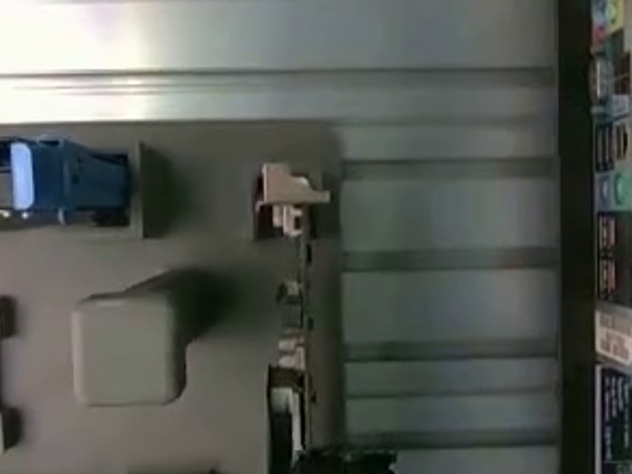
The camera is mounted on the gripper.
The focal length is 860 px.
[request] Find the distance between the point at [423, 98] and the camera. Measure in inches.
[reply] 14.6 inches.
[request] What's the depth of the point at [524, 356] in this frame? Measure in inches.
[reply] 14.8 inches.
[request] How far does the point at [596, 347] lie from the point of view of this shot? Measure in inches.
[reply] 14.2 inches.
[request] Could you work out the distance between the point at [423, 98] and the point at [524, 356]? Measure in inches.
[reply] 4.8 inches.
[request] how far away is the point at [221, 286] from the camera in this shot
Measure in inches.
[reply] 14.4 inches.
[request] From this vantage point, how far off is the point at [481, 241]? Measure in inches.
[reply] 14.7 inches.
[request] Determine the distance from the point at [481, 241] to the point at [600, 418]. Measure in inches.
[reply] 3.5 inches.
